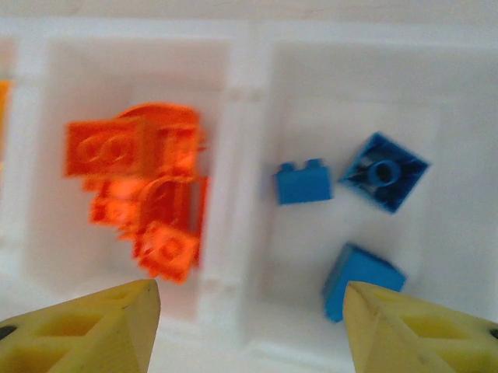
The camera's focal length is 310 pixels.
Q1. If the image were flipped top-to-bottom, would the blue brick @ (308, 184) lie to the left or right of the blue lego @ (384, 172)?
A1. Left.

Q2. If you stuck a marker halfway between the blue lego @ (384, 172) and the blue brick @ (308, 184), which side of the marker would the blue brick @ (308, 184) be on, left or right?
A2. Left.

